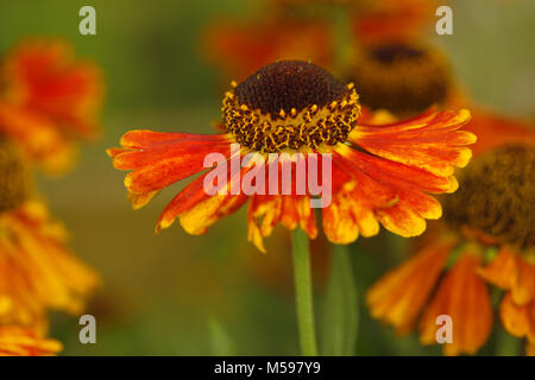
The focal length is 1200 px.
Compute the norm of the vector from the yellow pollen ring at <291, 124> to the orange and yellow petal at <163, 158>. Report lengths in millimetres. Use a full sentence.
A string stretched from the yellow pollen ring at <291, 124> to the orange and yellow petal at <163, 158> would measure 21 millimeters.
Can you measure the drooping petal at <421, 141> to the orange flower at <304, 128>? Report lengths in millimetres. Use a full sentence.
Going straight from the drooping petal at <421, 141> to the orange flower at <304, 128> covers 19 millimeters.
Depth of the yellow pollen ring at <291, 124> from the viewer? Report lengths in millimetres. Use a full sentence.
Looking through the camera, the yellow pollen ring at <291, 124> is about 195 millimeters away.
